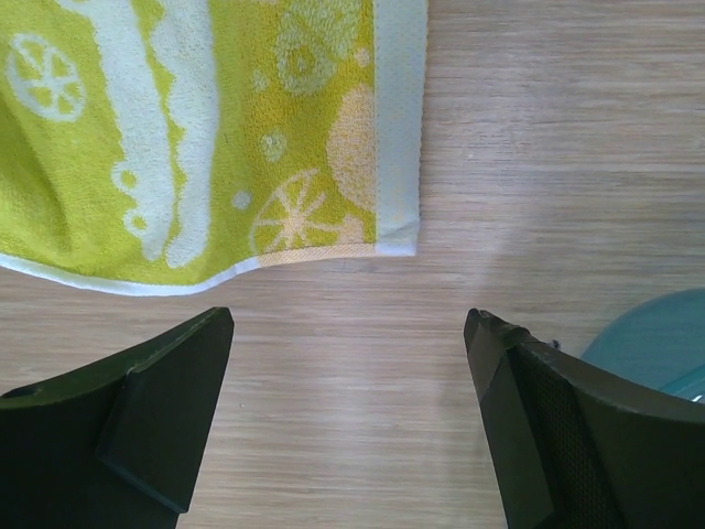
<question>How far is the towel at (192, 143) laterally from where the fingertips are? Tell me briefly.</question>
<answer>67 mm left.</answer>
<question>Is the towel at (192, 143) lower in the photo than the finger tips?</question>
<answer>No.</answer>
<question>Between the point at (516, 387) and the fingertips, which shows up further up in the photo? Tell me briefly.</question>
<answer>In the photo, the fingertips appear further up.</answer>
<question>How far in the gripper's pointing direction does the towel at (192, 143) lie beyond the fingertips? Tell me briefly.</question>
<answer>Estimated 76 mm.</answer>
